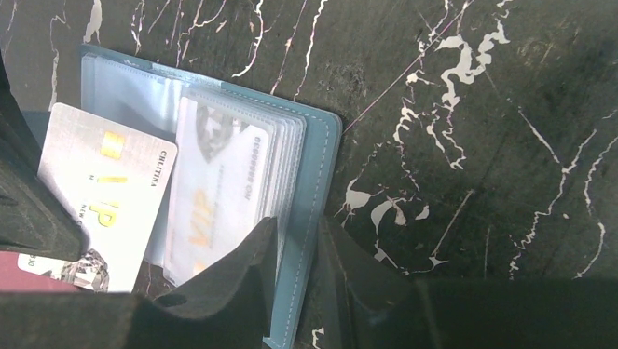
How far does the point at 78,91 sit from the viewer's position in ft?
0.77

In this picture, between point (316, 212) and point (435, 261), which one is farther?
point (316, 212)

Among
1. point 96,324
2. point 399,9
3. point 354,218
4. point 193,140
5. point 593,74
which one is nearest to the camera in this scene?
point 96,324

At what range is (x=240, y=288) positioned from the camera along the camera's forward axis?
81 mm

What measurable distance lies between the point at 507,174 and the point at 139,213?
149mm

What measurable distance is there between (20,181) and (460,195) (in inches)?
6.74

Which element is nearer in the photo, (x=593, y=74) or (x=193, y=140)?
(x=593, y=74)

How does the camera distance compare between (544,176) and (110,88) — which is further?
(110,88)

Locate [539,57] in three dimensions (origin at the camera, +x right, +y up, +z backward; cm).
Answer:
(6.1, 3.1, -10.7)

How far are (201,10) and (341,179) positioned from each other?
0.09 meters

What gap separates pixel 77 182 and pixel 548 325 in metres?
0.19

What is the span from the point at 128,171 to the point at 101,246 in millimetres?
40

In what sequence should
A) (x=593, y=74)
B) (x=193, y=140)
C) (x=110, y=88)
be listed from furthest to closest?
(x=110, y=88)
(x=193, y=140)
(x=593, y=74)

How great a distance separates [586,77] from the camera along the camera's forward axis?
0.334 feet

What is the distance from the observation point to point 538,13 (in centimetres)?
10.5

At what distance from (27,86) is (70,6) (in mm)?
80

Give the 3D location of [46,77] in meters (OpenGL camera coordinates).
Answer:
(-0.168, 0.062, -0.253)

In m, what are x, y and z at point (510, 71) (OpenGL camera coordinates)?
(0.055, 0.028, -0.111)

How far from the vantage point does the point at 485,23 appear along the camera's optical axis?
11.2 cm

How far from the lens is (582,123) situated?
0.10 metres

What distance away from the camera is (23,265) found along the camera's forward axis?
0.18 m

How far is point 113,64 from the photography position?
194 mm

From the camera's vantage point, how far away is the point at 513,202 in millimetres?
117
